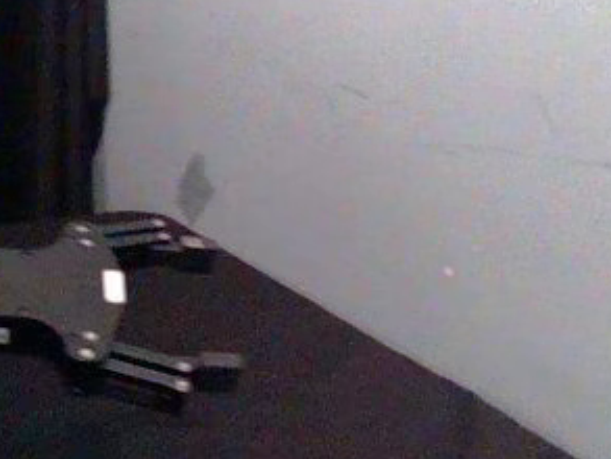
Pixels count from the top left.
the spot at (270,270) distance to camera (centimetres) = 75.2
larger camera distance the spot at (466,209) or the spot at (288,119) = spot at (288,119)
nearest to cam (the spot at (201,215)|the spot at (514,92)) = spot at (514,92)
